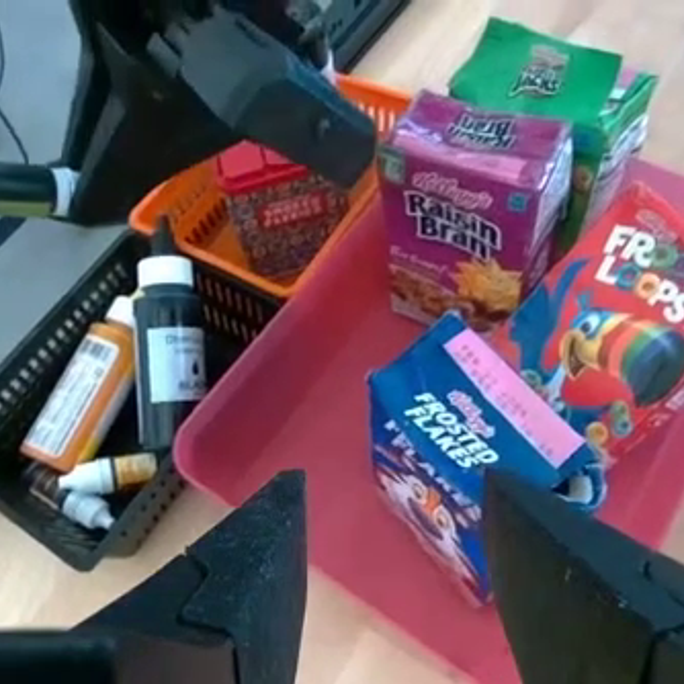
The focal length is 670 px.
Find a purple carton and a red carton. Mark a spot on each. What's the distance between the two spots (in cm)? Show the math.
Purple carton: at (474, 183), depth ≈ 26.5 cm
Red carton: at (642, 318), depth ≈ 26.8 cm
Gap across the image ≈ 8.7 cm
Depth gap = 26.8 - 26.5 = 0.3 cm
Total distance = sqrt(gap across the image^2 + depth gap^2) = sqrt(8.7^2 + 0.3^2) = 8.7 cm
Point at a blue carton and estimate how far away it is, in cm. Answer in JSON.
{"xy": [457, 476], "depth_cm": 20.6}
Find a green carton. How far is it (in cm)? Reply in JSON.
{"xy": [551, 76], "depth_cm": 28.1}
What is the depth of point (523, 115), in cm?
27.5
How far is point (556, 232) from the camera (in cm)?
30.0
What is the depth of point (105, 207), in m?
0.249
